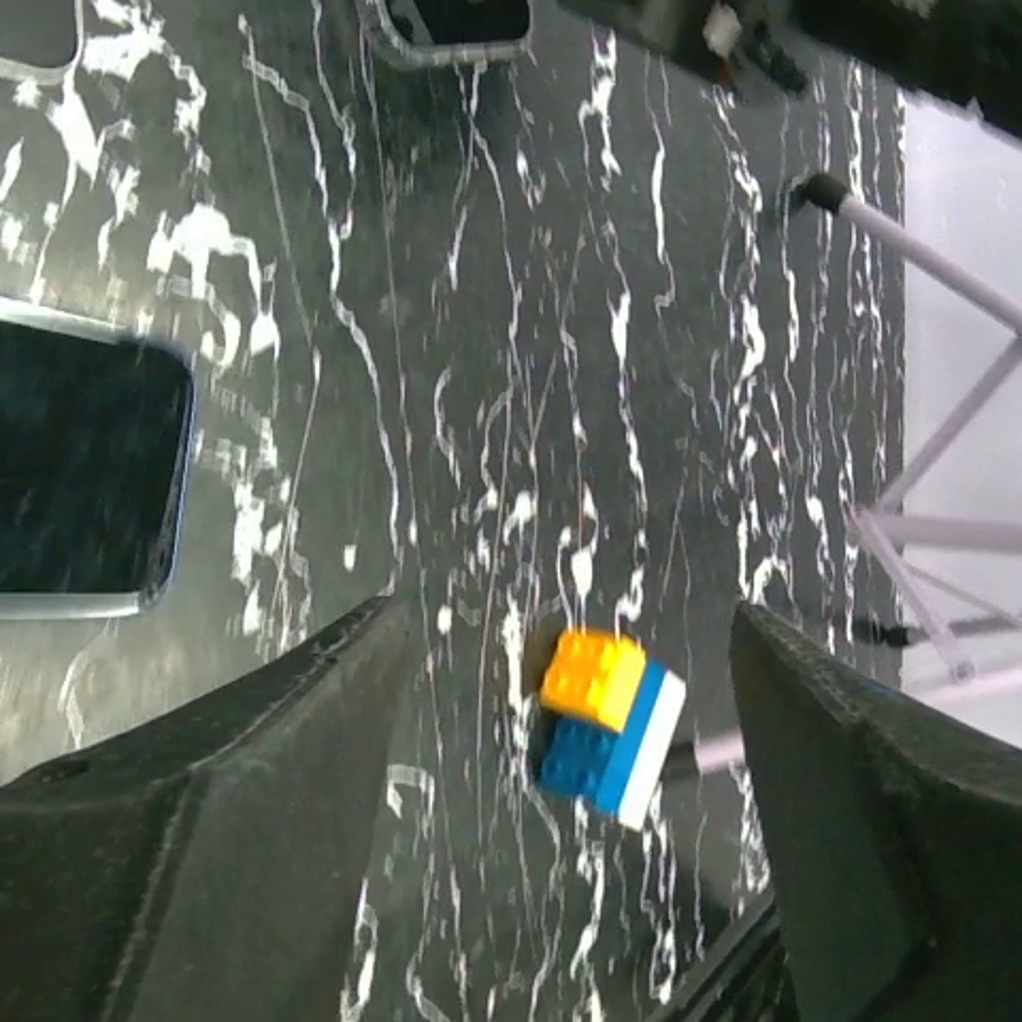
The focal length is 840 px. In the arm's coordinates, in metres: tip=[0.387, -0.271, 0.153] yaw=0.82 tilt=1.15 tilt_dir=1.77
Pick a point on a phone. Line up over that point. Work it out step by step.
Phone: at (414, 33)
Spot straight below the gripper: (193, 570)
Offset right in the image ≈ 0.063 m
Offset up in the image ≈ 0.167 m
Image right, in the arm's axes = (cos(yaw), sin(yaw)) = (cos(0.82), sin(0.82)) = (0.682, 0.731)
Image up, in the arm's axes = (-sin(yaw), cos(yaw)) = (-0.731, 0.682)
Move = offset right * image right + offset up * image up = 0.063 * (0.682, 0.731) + 0.167 * (-0.731, 0.682) = (-0.079, 0.160) m
Target = tip + move = (0.387, -0.271) + (-0.079, 0.160) = (0.308, -0.111) m
Distance to move = sqrt((-0.079)^2 + 0.160^2) = 0.178 m
Already lined up (within 0.02 m)? 0.178 >= 0.02, so no
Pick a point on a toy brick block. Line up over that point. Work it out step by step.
Toy brick block: at (595, 671)
Spot straight below the gripper: (193, 570)
Offset right in the image ≈ 0.154 m
Offset up in the image ≈ -0.051 m
Image right, in the arm's axes = (cos(yaw), sin(yaw)) = (cos(0.82), sin(0.82)) = (0.682, 0.731)
Image up, in the arm's axes = (-sin(yaw), cos(yaw)) = (-0.731, 0.682)
Move = offset right * image right + offset up * image up = 0.154 * (0.682, 0.731) + (-0.051) * (-0.731, 0.682) = (0.142, 0.078) m
Target = tip + move = (0.387, -0.271) + (0.142, 0.078) = (0.529, -0.193) m
Distance to move = sqrt(0.142^2 + 0.078^2) = 0.162 m
Already lined up (within 0.02 m)? 0.162 >= 0.02, so no
